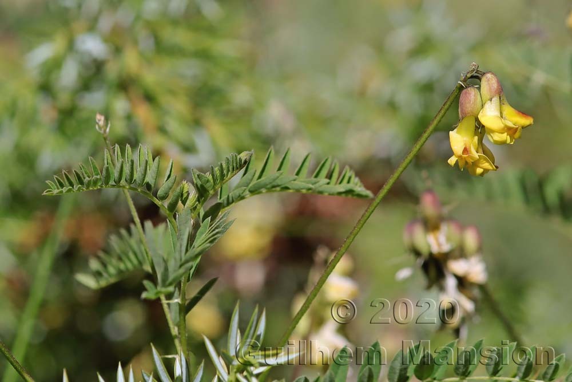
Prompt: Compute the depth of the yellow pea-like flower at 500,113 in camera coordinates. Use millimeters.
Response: 149mm.

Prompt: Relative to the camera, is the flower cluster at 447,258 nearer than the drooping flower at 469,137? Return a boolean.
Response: False

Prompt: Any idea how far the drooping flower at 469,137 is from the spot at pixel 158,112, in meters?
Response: 0.145m.

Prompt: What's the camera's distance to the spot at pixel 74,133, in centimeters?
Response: 26.8cm.

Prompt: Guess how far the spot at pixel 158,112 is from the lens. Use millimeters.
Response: 274mm.

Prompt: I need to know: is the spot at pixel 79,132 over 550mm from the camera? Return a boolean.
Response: False

